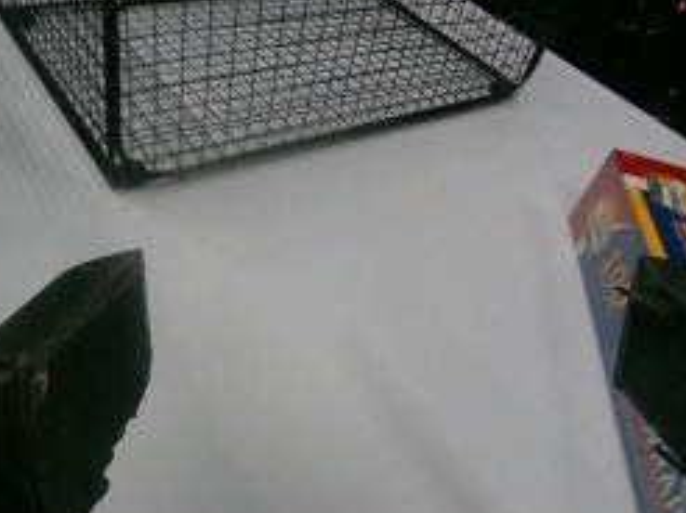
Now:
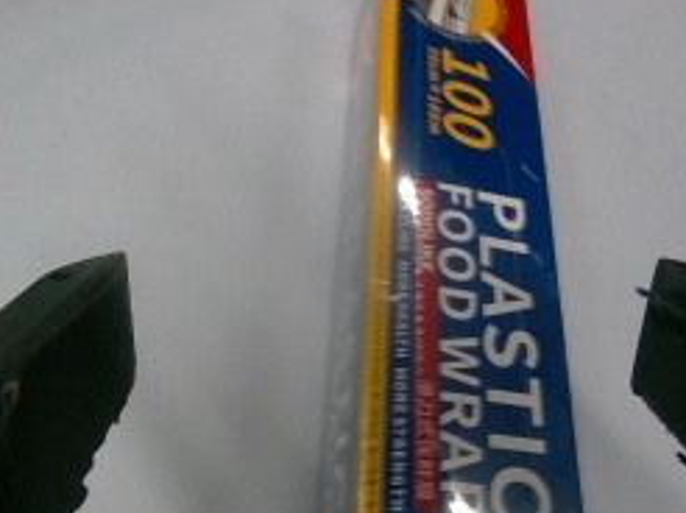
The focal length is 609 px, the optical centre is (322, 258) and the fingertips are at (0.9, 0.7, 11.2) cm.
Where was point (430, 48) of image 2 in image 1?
[672, 221]
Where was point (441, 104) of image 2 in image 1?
out of view
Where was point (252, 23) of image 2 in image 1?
[500, 204]
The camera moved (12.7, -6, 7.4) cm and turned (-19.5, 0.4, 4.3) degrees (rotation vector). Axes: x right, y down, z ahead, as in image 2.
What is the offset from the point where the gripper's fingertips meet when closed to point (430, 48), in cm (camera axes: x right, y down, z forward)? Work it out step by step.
In image 1: (672, 221)
Lens distortion: small
Without the rotation = (672, 221) rotated by (19.5, -0.4, -4.3) degrees = (686, -29)
Shift in x = 686 - 430 = 256 px
Pixels from centre = 686 - 322 = 364 px
Depth = (focal length · move right - pixels from centre · move ahead) / shift = (609 · 12.7 - 364 · 7.4) / 256 = (7734.3 - 2693.6) / 256 = 5040.7 / 256 = 19.7 cm
Right of the camera = (x - centre x) · depth / focal length = (430 - 322) · 19.7 / 609 = 3.5 cm
Down from the camera = (y - centre y) · depth / focal length = (48 - 258) · 19.7 / 609 = -6.8 cm
From the fingertips = (right, down, depth) - fingertips = (3.5, -6.8, 19.7) - (0.9, 0.7, 11.2) = (2.6, -7.5, 8.5) cm
Would closing now pinch that exact spot? no
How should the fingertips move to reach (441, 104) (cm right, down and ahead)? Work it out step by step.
In image 1: out of view, so can't triangulate
Depth by eye ≈ 18.3 cm
Right of the camera = (x - centre x) · depth / focal length = (441 - 322) · 18.3 / 609 = 3.6 cm
Down from the camera = (y - centre y) · depth / focal length = (104 - 258) · 18.3 / 609 = -4.6 cm
From the fingertips = (right, down, depth) - fingertips = (3.6, -4.6, 18.3) - (0.9, 0.7, 11.2) = (2.7, -5.3, 7.1) cm
Would closing now pinch that exact spot? no
